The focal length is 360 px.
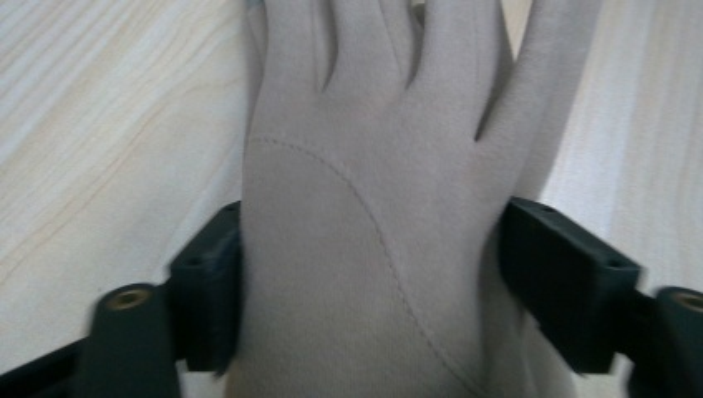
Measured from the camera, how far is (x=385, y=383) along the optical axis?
7.0 centimetres

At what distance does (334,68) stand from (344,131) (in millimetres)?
23

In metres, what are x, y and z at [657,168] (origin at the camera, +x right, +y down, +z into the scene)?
(0.108, -0.011, 0.126)

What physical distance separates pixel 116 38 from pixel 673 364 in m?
0.174

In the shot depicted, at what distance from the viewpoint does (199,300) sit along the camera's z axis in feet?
0.214

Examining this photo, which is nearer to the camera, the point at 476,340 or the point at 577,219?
the point at 476,340

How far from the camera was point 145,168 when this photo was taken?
11.6cm

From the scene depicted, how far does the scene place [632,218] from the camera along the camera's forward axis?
4.71 inches

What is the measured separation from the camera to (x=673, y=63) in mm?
140

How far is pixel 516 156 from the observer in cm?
9.4

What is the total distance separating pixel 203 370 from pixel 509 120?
0.091 m

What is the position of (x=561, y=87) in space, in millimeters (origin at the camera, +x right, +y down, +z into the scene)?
(58, -31, 99)

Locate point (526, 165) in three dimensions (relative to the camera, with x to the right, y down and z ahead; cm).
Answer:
(4.8, -0.9, 9.8)

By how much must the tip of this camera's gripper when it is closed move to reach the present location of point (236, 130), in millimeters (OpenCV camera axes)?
(-49, -31, 9)

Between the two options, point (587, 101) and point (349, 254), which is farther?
point (587, 101)

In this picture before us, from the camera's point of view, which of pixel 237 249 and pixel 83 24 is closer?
pixel 237 249

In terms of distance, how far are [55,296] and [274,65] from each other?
3.59 inches

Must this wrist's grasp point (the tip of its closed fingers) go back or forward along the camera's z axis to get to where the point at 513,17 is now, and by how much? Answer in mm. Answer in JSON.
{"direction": "forward", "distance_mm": 24}

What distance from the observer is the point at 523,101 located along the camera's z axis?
0.308ft

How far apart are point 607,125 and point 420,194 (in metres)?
0.094

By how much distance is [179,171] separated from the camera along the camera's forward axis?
11.6 centimetres

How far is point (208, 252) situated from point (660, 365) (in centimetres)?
7.6

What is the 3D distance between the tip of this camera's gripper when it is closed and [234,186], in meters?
0.049

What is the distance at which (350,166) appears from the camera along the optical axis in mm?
86

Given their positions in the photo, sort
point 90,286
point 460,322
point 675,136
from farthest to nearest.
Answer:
point 675,136
point 90,286
point 460,322

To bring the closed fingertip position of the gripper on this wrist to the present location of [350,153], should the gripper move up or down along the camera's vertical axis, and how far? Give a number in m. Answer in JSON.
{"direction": "up", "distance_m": 0.019}

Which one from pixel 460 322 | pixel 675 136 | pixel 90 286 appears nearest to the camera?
pixel 460 322
